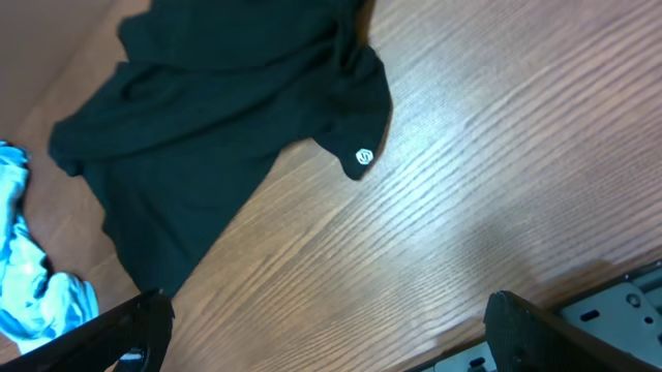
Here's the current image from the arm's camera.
| measured fingertip distance to the black garment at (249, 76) | 417 mm |
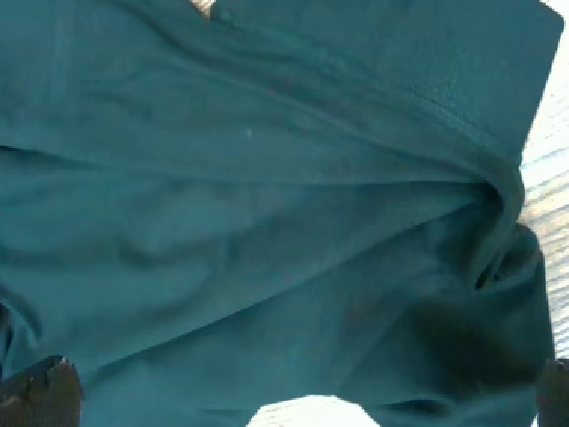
| measured fingertip distance to the black garment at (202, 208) | 212 mm |
